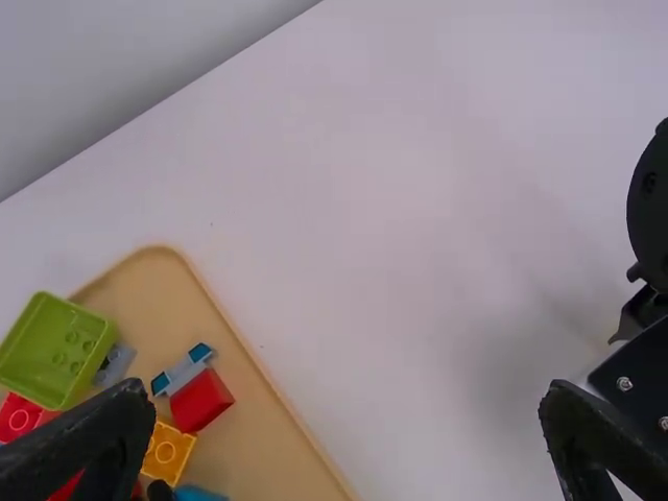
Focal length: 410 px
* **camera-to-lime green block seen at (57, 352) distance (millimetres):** 296
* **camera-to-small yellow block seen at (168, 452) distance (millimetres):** 268
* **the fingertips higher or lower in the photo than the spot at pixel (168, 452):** higher
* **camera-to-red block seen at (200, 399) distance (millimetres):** 277
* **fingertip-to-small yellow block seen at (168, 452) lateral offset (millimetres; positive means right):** -116
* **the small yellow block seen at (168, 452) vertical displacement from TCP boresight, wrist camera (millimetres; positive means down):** +163
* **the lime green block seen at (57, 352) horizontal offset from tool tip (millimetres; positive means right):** -209
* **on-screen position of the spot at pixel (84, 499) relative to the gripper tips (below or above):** below
